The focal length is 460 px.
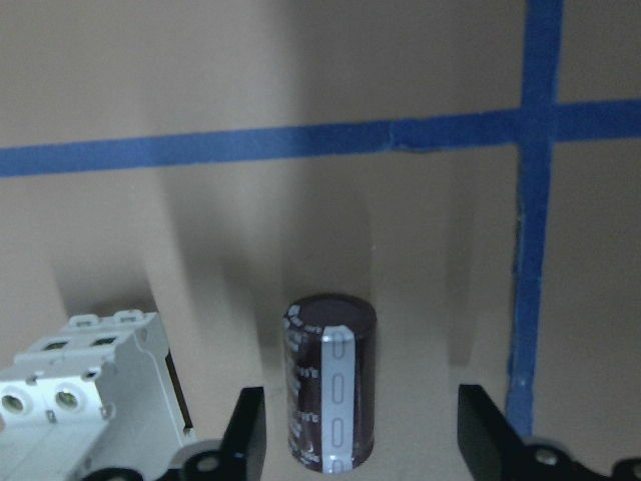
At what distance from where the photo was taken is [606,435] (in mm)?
169

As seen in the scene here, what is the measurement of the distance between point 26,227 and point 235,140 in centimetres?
8.3

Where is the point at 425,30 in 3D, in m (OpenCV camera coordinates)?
(0.028, -0.059, 0.131)

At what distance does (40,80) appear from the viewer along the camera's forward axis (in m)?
0.14

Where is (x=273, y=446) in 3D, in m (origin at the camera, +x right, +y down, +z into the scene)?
(-0.020, 0.082, 0.185)

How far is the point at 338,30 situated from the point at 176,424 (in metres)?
0.15

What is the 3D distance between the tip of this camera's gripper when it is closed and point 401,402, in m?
0.02

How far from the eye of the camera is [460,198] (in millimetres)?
146

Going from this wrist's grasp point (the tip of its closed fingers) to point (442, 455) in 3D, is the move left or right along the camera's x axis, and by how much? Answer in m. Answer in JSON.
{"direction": "right", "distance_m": 0.033}

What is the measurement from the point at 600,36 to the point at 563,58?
1.1 cm

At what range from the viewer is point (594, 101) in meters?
0.13

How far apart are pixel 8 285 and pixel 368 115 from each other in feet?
0.47

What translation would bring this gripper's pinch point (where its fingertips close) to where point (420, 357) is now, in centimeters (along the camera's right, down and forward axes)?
(2.2, -1.7, 0.5)

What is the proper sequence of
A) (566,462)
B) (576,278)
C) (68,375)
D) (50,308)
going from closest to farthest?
(566,462) < (68,375) < (576,278) < (50,308)

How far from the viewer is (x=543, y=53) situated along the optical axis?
130 millimetres

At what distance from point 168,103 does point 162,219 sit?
38 mm

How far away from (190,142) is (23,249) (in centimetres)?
7.6

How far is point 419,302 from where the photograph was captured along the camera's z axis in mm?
159

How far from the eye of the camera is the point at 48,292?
171mm

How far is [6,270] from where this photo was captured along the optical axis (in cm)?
16.9

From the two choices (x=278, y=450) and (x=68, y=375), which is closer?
(x=68, y=375)

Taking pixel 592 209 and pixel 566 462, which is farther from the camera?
pixel 592 209

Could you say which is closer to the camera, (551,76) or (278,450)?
(551,76)

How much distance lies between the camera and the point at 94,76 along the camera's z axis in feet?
0.47

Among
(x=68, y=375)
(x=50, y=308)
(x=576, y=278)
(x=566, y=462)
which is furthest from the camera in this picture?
(x=50, y=308)

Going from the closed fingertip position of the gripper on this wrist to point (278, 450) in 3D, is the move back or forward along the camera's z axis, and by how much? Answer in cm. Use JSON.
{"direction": "forward", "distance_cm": 2.5}

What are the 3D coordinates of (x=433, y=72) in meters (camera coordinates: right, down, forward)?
(0.031, -0.048, 0.134)
